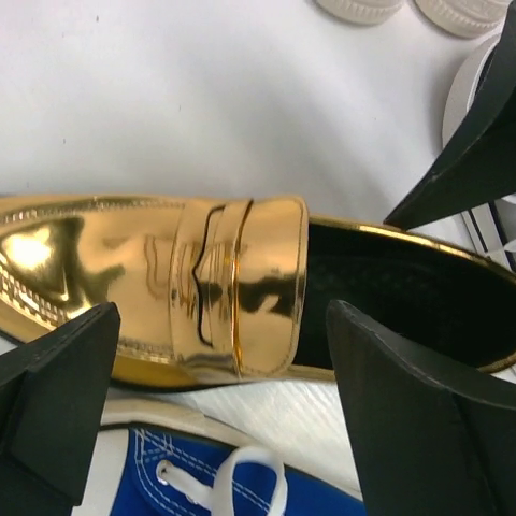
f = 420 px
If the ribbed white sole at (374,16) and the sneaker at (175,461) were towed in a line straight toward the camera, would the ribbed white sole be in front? No.
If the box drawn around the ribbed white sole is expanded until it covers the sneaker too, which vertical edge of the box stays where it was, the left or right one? Right.
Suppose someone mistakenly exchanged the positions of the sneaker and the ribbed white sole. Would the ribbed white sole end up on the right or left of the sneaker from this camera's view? Left.
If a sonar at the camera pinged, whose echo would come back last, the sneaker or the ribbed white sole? The ribbed white sole.
